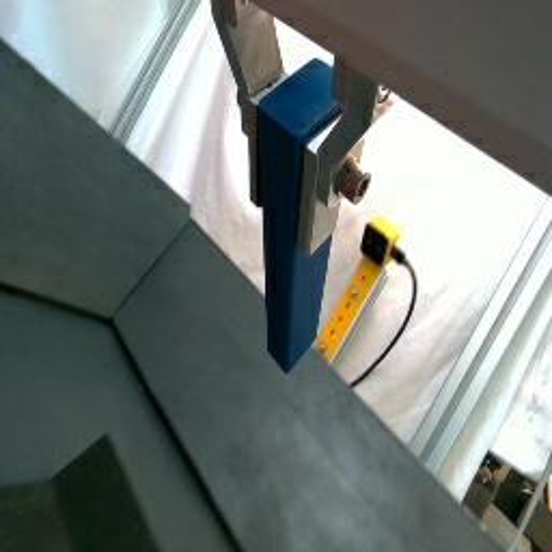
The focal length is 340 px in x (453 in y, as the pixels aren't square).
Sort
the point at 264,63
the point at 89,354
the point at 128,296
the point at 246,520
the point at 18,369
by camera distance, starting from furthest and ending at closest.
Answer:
1. the point at 128,296
2. the point at 89,354
3. the point at 246,520
4. the point at 18,369
5. the point at 264,63

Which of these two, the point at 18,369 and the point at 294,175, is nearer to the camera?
the point at 294,175

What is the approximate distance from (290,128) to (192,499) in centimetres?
30.6

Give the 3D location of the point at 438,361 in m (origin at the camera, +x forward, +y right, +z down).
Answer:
(0.484, 0.244, 0.090)

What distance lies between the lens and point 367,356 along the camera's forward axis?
0.536 metres

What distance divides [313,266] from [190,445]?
0.853 feet

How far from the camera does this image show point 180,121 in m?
0.866

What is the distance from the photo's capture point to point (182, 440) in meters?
0.368

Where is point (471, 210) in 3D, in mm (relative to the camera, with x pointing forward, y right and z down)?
(517, 311, -79)

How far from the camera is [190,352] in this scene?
44.3 cm

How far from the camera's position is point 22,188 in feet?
1.245

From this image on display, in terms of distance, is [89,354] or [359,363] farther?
[359,363]

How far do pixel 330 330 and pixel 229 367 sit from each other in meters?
0.175

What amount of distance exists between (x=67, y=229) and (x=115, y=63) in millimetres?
695

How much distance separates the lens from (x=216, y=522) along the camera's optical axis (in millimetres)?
330

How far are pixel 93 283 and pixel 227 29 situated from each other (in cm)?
40.3

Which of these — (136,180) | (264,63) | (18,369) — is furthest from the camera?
(136,180)

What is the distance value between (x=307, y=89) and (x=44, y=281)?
384mm

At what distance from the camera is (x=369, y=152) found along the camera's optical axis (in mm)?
598

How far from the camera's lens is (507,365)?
0.437 meters

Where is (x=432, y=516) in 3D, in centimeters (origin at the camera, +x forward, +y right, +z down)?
(34.6, 16.9, 18.5)

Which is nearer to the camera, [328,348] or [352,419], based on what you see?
[352,419]

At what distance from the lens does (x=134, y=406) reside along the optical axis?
37.5cm
